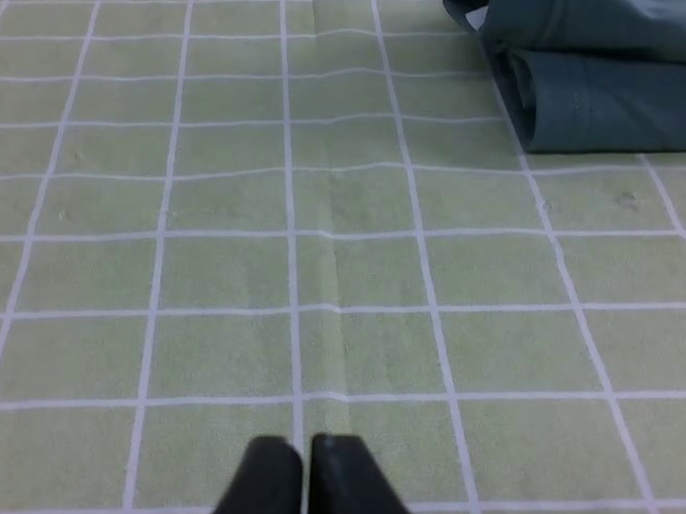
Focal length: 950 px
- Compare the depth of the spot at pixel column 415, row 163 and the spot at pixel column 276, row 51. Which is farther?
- The spot at pixel column 276, row 51, by depth.
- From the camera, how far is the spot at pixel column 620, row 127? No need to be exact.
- I'd estimate 0.38 m.
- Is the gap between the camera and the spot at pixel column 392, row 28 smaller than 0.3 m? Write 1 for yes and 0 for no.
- 0
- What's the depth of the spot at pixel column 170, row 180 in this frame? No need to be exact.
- Looks like 0.37 m.
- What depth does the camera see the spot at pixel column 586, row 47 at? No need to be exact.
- Its depth is about 0.39 m.
